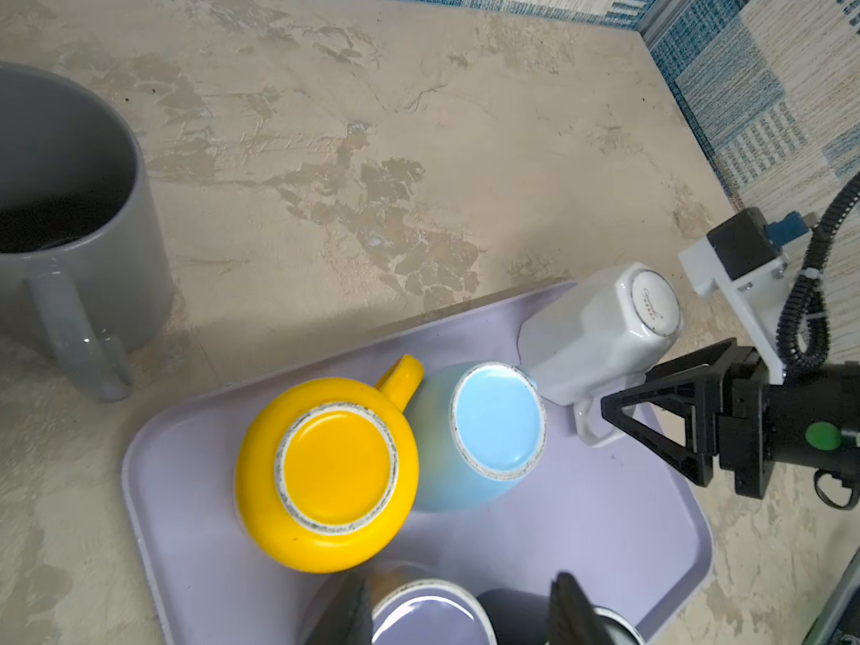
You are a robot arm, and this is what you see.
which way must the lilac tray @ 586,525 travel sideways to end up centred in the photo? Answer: Left.
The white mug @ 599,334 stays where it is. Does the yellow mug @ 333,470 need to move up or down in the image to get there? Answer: Up.
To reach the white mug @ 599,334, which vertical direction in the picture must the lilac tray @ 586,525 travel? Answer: Up.
